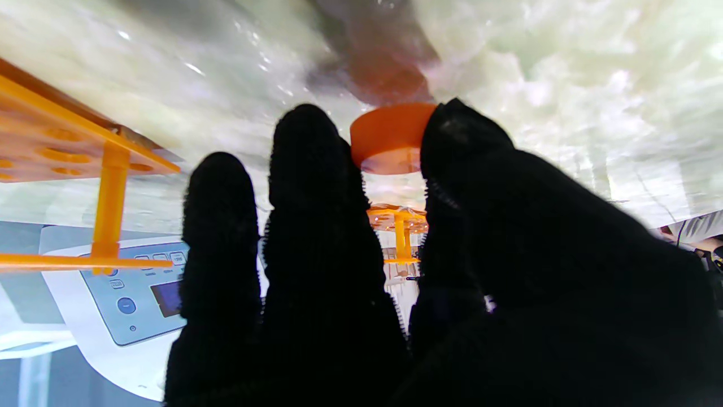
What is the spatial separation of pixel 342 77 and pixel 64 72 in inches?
3.14

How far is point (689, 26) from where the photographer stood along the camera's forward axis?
77mm

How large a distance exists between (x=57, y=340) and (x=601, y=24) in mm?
653

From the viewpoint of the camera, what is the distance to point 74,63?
0.084 metres

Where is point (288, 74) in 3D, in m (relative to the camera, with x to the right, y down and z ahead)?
(-0.021, -0.039, 0.093)

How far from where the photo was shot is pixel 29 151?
0.120 m

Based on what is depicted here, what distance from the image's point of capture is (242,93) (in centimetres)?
10.2

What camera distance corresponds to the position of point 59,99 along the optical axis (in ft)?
0.327

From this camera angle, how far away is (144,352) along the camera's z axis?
523 millimetres

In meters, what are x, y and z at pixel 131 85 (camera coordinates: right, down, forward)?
(-0.071, -0.037, 0.095)

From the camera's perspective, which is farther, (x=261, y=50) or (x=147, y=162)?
(x=147, y=162)

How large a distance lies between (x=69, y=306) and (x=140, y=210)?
324 mm

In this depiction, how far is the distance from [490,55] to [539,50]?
0.045ft

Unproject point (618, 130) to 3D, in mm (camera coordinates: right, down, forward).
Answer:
(119, -34, 140)

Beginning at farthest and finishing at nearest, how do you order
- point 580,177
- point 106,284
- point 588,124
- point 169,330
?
point 169,330, point 106,284, point 580,177, point 588,124

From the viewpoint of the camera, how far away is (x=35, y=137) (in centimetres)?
10.8

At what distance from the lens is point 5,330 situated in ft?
1.285

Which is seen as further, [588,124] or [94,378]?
[94,378]

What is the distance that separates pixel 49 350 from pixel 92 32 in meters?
0.566

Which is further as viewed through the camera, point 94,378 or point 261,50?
point 94,378

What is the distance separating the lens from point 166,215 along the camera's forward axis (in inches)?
12.20

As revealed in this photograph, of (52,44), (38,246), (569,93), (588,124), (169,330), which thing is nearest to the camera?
(52,44)
